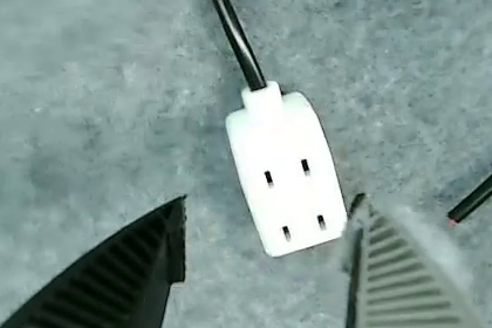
> A person stands across from the camera looking straight at it. To that person, is the grey felt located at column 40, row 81 on the left or right side of the white two-prong plug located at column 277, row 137?
Right
> Viewing this image upside down (turned, not mirrored), which side of the grey felt is the white two-prong plug on, right or left?
Left
